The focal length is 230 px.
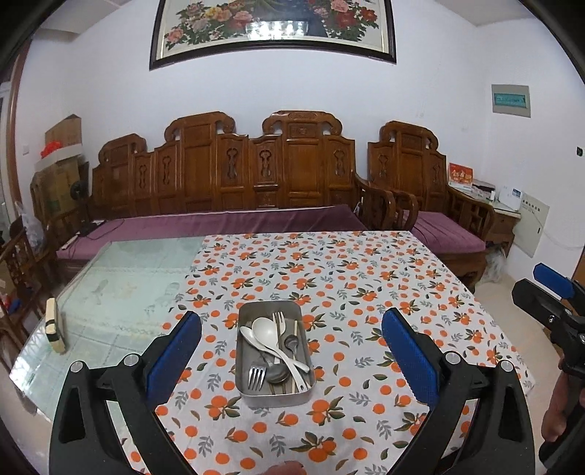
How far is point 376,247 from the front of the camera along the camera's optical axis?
0.767 m

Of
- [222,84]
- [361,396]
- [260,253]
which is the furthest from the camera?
[222,84]

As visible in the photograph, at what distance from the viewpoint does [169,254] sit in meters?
0.716

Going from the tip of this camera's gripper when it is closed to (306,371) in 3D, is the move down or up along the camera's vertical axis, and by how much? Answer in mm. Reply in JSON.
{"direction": "down", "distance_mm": 171}

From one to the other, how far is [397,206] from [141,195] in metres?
1.708

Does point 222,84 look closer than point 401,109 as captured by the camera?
Yes

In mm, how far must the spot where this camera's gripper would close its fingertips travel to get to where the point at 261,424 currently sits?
280

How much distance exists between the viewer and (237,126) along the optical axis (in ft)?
4.344

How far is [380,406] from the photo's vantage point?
288 mm

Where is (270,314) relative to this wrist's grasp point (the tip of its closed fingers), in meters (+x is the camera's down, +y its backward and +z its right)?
(0.106, -0.337, -0.046)

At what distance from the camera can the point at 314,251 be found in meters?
0.736

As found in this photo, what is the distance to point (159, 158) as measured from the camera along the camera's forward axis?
1.312m

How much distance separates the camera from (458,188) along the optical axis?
1400mm

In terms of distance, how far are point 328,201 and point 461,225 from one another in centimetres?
100.2

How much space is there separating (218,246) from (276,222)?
1.711 ft

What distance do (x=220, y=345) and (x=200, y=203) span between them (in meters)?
1.216

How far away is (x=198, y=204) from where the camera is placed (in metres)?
1.413

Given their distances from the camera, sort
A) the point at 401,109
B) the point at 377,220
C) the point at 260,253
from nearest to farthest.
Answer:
the point at 260,253
the point at 377,220
the point at 401,109

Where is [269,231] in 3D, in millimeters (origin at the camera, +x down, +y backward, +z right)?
(-88, -1148, -117)

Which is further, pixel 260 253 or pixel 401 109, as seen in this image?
pixel 401 109

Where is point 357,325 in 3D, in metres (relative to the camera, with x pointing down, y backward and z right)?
(0.168, -0.457, 0.143)

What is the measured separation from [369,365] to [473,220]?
140.9cm

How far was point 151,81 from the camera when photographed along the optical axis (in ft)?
3.515

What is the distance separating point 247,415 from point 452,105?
7.349 ft

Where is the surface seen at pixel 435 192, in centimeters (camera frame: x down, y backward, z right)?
(-44.0, -145.2, 111.0)

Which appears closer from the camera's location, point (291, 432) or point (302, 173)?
point (291, 432)

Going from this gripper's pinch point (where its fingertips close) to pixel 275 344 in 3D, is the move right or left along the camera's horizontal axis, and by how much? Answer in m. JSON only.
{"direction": "left", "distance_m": 0.030}
